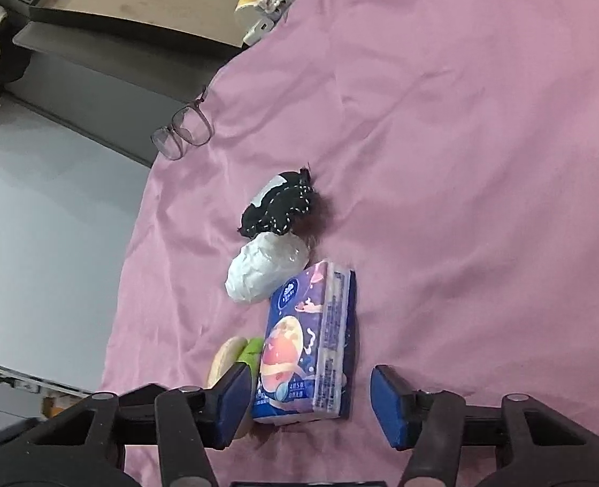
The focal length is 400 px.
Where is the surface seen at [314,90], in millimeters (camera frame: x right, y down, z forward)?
(11, -116, 287)

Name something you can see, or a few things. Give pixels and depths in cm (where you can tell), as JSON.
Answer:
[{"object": "burger", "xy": [233, 362]}, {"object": "tissue pack", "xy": [306, 346], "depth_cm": 16.6}, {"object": "wad", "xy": [266, 268], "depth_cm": 20.4}]

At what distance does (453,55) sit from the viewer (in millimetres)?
189

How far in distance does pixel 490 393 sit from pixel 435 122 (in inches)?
5.12

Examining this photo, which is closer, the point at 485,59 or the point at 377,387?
the point at 377,387

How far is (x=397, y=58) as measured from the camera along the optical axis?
224mm

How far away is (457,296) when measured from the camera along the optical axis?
0.460 ft

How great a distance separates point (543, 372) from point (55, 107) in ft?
5.29

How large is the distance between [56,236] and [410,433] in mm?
1456

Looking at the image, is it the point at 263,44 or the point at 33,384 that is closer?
the point at 263,44

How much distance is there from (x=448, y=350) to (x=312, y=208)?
0.410 feet

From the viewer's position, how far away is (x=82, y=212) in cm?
132.7

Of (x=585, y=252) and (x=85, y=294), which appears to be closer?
(x=585, y=252)

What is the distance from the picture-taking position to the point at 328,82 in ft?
0.91

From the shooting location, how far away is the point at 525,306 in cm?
11.7

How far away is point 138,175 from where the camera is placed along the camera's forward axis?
1528mm

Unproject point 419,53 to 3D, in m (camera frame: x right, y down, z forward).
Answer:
(0.070, -0.113, 0.210)

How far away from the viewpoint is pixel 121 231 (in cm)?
142.4
